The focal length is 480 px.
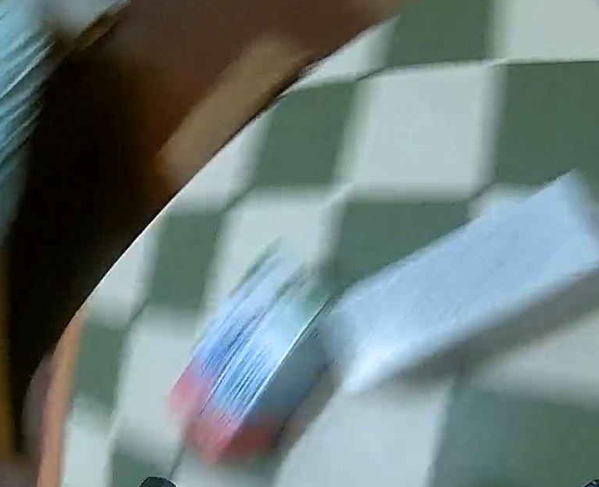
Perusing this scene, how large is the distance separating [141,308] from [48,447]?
172 mm

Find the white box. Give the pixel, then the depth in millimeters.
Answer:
(482, 290), 156 millimeters

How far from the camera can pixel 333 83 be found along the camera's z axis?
0.289m

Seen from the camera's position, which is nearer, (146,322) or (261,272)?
(261,272)

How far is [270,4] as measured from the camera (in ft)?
4.090

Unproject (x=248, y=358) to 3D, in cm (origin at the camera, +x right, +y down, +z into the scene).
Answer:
(-2.3, 4.9, 20.7)

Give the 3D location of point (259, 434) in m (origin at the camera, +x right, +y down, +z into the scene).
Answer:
(-0.020, 0.087, 0.212)

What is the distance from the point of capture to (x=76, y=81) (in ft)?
6.679

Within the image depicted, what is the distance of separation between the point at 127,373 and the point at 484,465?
0.242 m

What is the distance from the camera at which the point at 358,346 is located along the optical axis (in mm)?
176

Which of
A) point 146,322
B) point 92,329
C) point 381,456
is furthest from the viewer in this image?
point 92,329

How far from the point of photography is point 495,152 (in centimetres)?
20.9

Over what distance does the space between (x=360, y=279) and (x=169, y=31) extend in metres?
1.641

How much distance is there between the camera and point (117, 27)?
199.8cm

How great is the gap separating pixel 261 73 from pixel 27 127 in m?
0.690

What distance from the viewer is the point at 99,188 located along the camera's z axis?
1.388m

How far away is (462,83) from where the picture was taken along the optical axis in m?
0.234

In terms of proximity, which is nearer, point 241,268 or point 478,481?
point 478,481
